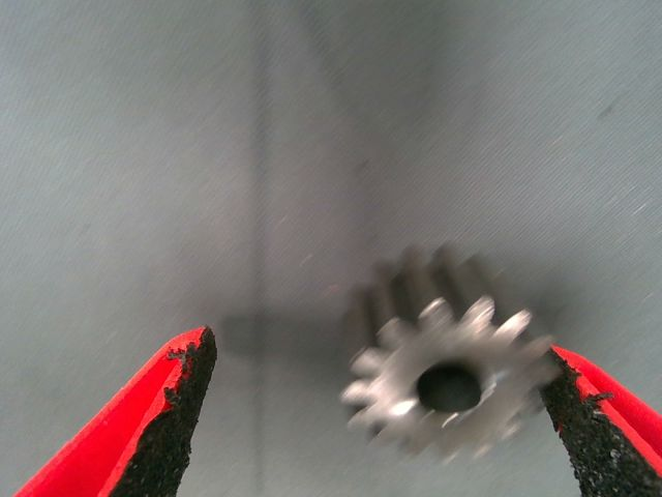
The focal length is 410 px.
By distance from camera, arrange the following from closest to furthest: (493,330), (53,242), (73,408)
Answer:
(493,330) → (53,242) → (73,408)

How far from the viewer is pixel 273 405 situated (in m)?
0.125

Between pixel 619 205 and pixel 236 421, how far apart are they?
0.403 feet

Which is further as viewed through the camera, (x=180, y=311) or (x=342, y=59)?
(x=180, y=311)

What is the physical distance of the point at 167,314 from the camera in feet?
0.349

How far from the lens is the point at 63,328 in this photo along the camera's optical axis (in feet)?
0.353

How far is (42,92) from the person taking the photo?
0.081m

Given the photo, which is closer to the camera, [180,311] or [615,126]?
[615,126]

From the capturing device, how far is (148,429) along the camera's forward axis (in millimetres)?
66

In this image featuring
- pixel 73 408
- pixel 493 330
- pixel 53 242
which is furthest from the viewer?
pixel 73 408

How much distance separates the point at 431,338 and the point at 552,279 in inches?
2.01

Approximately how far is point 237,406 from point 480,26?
11.8cm

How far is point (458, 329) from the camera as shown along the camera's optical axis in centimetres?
7.4

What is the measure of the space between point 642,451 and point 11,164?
0.432 feet

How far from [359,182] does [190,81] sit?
0.041 m

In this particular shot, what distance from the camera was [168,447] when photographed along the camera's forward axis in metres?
0.070

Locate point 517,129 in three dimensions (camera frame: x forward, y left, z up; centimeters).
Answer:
(8.8, -3.9, 2.7)

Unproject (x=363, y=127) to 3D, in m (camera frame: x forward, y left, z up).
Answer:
(0.086, -0.006, 0.027)

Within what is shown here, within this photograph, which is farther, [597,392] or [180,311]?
[180,311]

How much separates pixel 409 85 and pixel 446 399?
0.210 feet

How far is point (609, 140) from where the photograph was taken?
0.286 ft

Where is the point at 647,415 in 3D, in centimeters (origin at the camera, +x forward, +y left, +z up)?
(6.7, -5.2, -2.7)

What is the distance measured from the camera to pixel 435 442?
0.276ft
